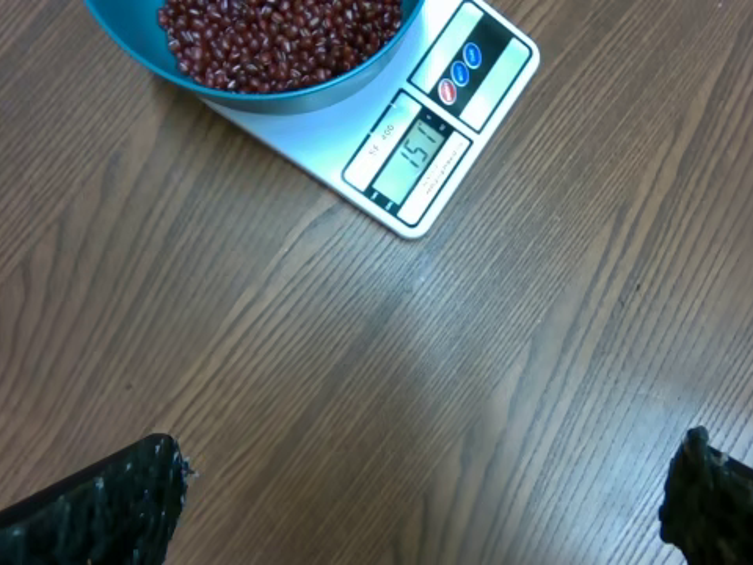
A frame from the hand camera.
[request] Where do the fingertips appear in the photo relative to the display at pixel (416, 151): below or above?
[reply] below
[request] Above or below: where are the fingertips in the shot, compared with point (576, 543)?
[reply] above
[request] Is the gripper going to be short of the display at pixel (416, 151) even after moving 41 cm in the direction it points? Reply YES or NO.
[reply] NO
